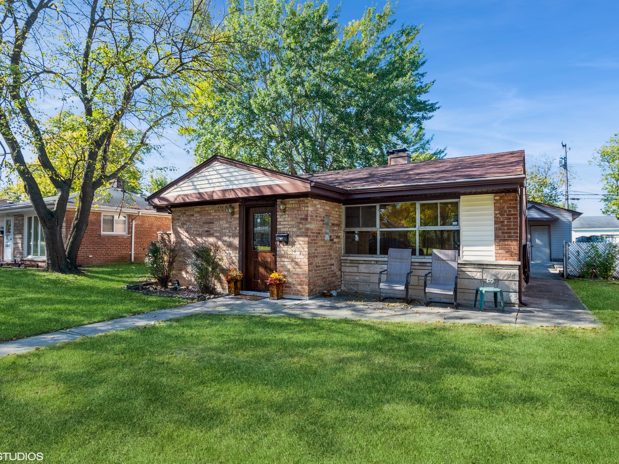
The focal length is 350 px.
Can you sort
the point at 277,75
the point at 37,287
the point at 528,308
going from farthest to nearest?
the point at 277,75 → the point at 37,287 → the point at 528,308

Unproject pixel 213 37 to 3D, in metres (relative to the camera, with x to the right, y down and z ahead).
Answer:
(-3.19, -6.49, 11.67)

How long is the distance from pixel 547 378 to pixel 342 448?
2525 millimetres

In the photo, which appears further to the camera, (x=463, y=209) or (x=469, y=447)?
(x=463, y=209)

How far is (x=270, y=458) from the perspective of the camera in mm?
2383

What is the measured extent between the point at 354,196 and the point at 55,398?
7.00 m

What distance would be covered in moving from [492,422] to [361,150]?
19.8m

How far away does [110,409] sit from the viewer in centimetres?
305

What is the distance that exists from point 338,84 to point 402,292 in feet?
51.1

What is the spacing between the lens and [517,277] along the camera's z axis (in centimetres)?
741

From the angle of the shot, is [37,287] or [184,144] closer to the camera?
[37,287]

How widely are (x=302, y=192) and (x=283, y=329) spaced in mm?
3329

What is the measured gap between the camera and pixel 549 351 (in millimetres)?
4511

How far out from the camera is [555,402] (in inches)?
125

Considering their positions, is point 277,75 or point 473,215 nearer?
point 473,215

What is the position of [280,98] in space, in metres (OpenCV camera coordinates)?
(-1.68, -7.59, 19.94)

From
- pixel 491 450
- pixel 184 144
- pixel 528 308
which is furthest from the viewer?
pixel 184 144

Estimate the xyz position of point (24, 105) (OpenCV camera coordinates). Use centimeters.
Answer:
(-887, -394, 1079)

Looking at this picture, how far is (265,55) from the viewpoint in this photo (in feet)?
69.3

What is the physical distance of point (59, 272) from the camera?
12.8 metres

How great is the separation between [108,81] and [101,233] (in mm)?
8397

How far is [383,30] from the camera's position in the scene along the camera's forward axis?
72.4 ft

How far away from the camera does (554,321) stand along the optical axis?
619 centimetres
